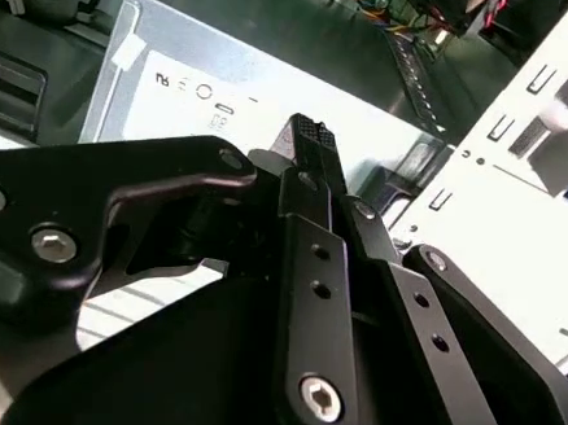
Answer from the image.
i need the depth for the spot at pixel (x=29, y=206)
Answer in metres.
0.075 metres
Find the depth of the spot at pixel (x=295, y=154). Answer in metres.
0.141 metres
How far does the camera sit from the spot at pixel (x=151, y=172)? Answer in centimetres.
9.6 centimetres
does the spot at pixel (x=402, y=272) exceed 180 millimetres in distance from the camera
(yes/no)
no
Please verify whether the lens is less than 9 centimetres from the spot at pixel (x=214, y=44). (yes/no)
no
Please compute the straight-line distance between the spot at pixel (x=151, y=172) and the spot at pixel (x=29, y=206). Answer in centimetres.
2.5 centimetres
